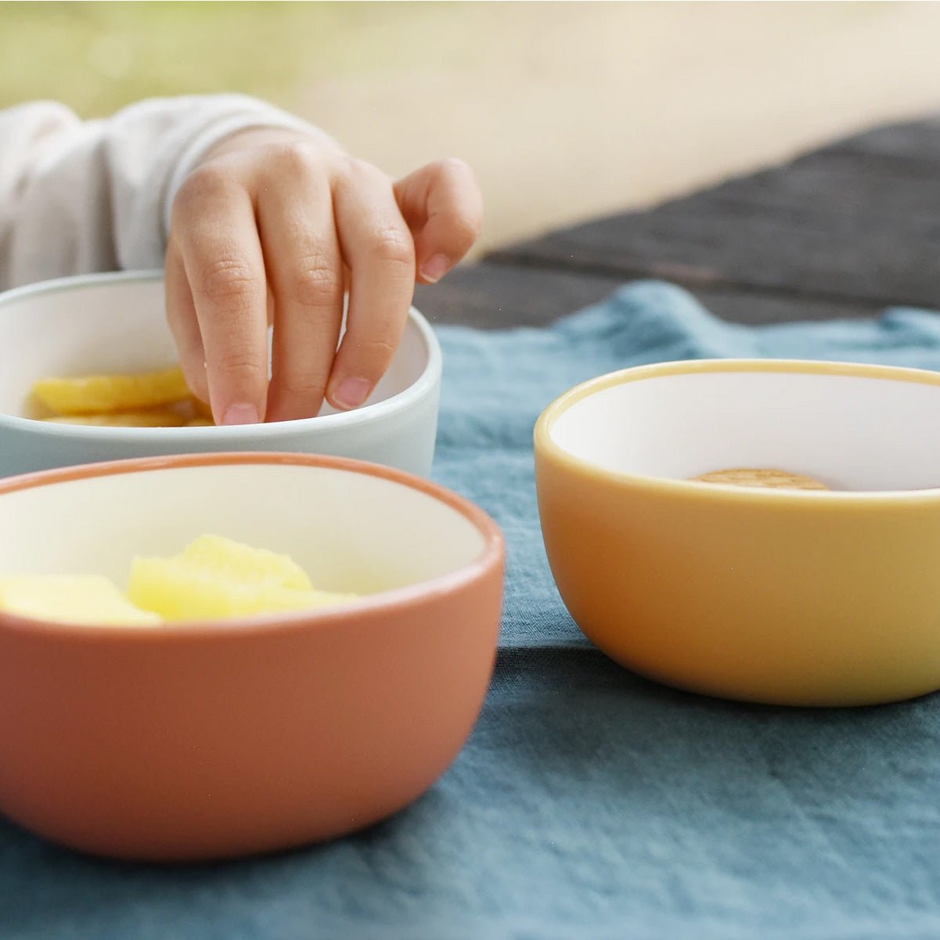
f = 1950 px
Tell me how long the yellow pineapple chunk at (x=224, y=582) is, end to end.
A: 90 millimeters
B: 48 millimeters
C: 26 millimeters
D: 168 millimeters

B

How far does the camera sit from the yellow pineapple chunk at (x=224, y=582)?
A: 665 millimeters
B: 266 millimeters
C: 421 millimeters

C

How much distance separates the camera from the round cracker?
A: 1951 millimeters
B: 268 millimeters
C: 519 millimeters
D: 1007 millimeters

C

